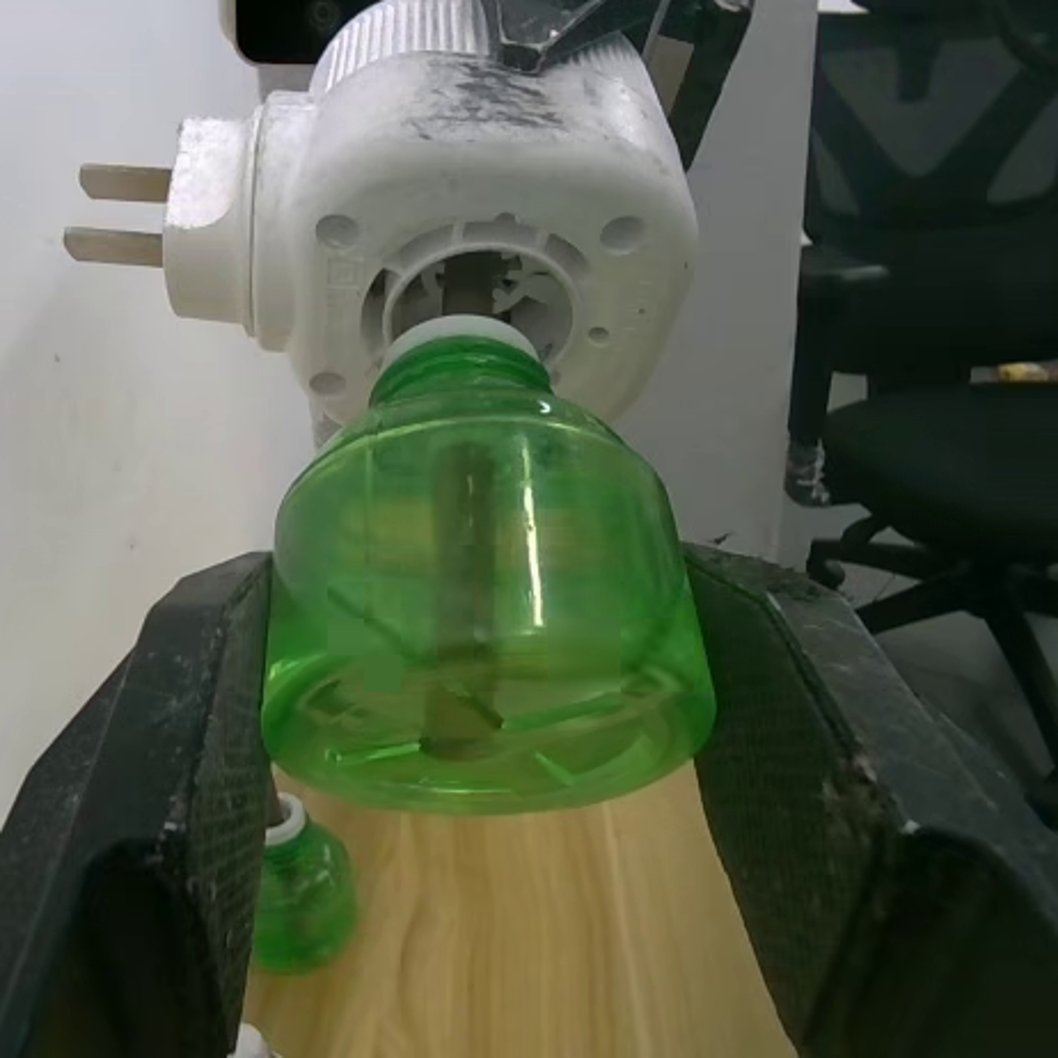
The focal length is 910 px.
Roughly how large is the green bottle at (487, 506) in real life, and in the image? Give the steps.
True size ≈ 5.3 cm
Edges: (487, 321), (487, 811)
Size in the image = 811 - 321 = 490 px
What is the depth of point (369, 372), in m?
0.12
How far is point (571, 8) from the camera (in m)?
0.10
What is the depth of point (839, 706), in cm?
6.4
